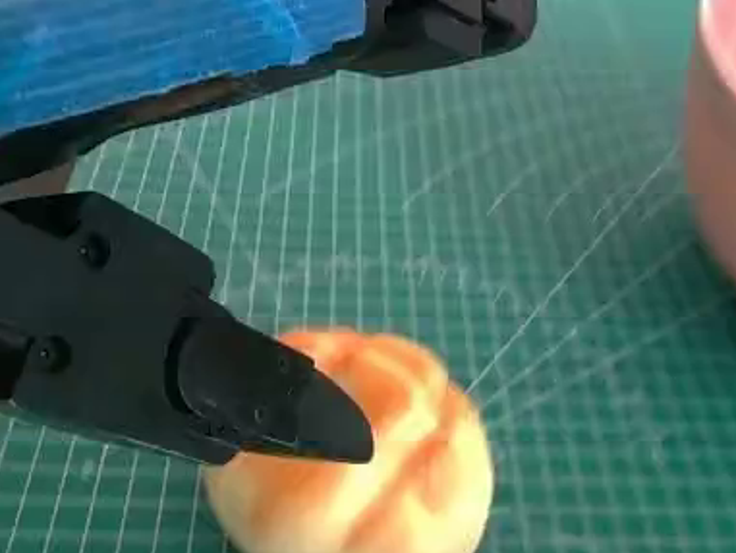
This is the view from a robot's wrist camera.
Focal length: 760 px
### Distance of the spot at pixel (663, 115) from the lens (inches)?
Approximately 14.1 inches

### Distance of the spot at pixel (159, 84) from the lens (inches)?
Approximately 2.4 inches

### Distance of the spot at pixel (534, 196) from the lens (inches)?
Approximately 12.3 inches

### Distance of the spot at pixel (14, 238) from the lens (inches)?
Approximately 3.1 inches

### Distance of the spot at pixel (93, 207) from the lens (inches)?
Approximately 3.4 inches

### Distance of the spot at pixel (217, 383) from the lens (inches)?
Approximately 3.8 inches

